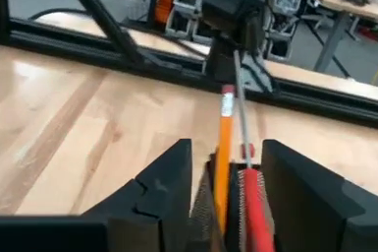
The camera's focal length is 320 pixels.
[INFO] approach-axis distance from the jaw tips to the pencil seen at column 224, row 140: 79 mm
